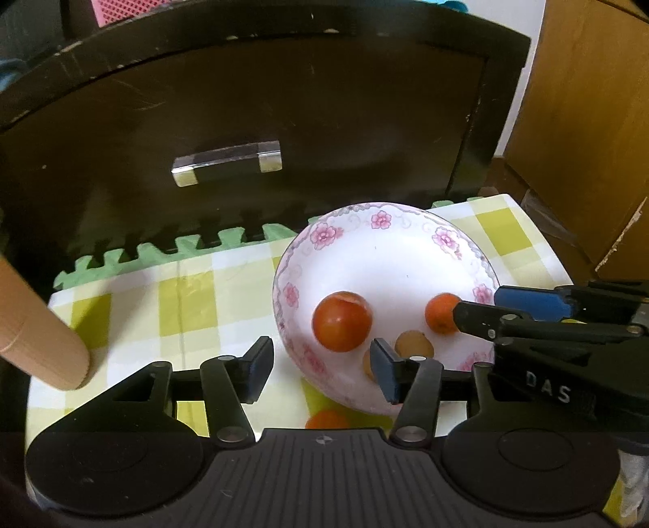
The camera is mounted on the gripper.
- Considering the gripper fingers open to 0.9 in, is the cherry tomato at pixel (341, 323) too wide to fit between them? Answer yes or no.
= Yes
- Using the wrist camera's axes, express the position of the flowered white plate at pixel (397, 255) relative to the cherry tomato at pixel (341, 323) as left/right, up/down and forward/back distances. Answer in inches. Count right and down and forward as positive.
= (2.2, -2.0, 2.8)
